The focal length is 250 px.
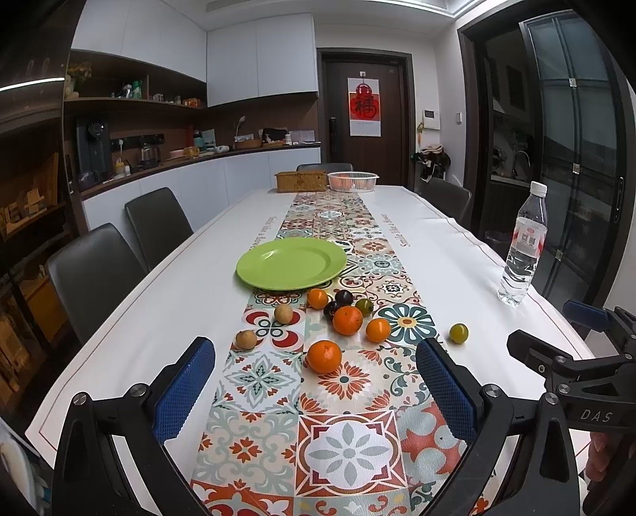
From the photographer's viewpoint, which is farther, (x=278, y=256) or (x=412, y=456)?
(x=278, y=256)

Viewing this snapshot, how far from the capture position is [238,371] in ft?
0.90

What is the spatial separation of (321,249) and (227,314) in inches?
10.19

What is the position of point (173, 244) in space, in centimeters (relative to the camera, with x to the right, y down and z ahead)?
(-72.6, -12.9, 110.0)

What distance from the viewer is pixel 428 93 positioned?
1844mm

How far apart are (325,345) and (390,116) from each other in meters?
2.69

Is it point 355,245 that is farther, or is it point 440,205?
point 440,205

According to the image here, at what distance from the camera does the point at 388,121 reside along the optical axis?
2.20 m

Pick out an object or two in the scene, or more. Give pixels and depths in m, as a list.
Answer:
- wicker box (301, 181): 1.184 m
- empty green plate (291, 263): 0.511 m
- white basket (353, 181): 1.154 m

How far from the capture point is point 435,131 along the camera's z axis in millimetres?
2040

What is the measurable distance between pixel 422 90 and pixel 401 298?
2.57 m

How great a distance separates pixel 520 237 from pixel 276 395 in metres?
0.43

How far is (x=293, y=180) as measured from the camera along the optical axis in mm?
1186

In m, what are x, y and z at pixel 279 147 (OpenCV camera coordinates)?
(-0.318, -1.099, 1.977)

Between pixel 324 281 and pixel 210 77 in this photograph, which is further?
pixel 210 77

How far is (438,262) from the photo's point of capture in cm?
49.7

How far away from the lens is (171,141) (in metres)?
1.70

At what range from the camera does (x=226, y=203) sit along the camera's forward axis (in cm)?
211.0
